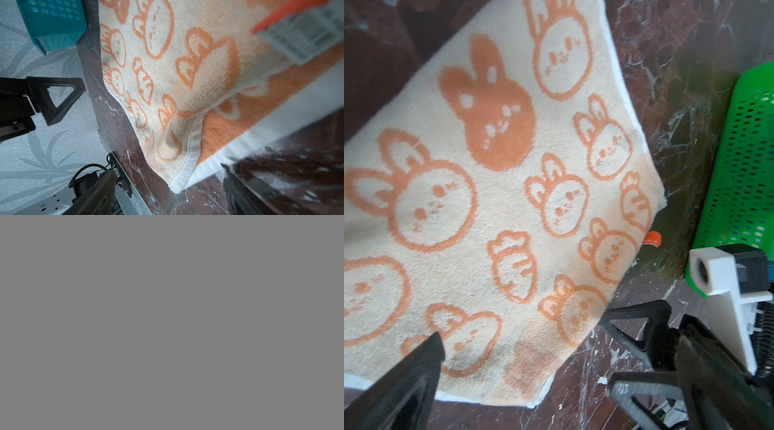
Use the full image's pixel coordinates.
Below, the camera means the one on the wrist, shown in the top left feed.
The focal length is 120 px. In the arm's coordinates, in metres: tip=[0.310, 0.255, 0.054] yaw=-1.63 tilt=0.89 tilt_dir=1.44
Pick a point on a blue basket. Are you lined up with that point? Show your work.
Blue basket: at (53, 22)
Spot straight below the gripper: (197, 153)
Offset right in the picture ≈ -0.311 m
Offset up in the picture ≈ 0.133 m
Picture right, in the arm's axes = (cos(yaw), sin(yaw)) = (cos(-1.63), sin(-1.63)) = (-0.059, -0.998)
Picture up, in the arm's axes = (-sin(yaw), cos(yaw)) = (0.998, -0.059)
Move = offset right · picture right + offset up · picture up = -0.311 · (-0.059, -0.998) + 0.133 · (0.998, -0.059) = (0.151, 0.303) m
Goal = tip + move = (0.310, 0.255) + (0.151, 0.303) = (0.461, 0.558) m
Distance to move = √(0.151² + 0.303²) = 0.339 m
Lined up (within 0.02 m)? 0.339 ≥ 0.02, so no
